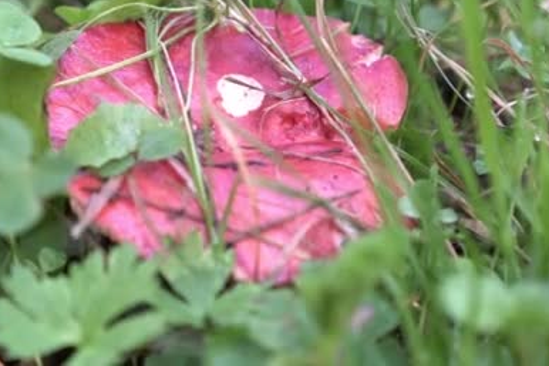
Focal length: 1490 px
Query: what is distance of the red mushroom to the camera
Report lengths in cm.
Result: 39.6
Query: what is distance of the broad green leaf seen at [118, 6] to the camera
Report lengths in cm.
Result: 43.0
Query: what is distance of the green leaf seen at [76, 308] to the camera
Report lengths in cm.
Result: 33.3
